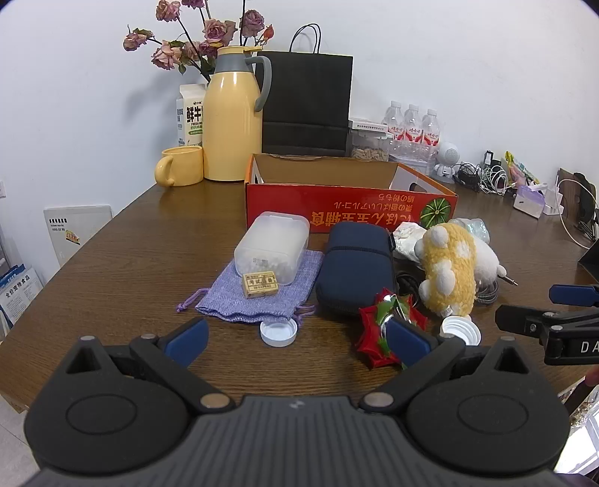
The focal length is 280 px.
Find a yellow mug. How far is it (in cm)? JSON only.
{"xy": [180, 171], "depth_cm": 55.2}
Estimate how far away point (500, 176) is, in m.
0.752
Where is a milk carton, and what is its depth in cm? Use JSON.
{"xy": [189, 116], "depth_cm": 59.1}
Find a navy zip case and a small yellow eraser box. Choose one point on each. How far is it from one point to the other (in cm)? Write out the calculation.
Navy zip case: pixel (356, 270), depth ≈ 24.8 cm
Small yellow eraser box: pixel (260, 286), depth ≈ 25.7 cm
Gap in the image plane ≈ 8.8 cm
Depth gap = 25.7 - 24.8 = 0.9 cm
Total distance = sqrt(gap in the image plane^2 + depth gap^2) = sqrt(8.8^2 + 0.9^2) = 8.8 cm
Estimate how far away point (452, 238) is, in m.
0.245
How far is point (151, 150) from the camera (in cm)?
79.1
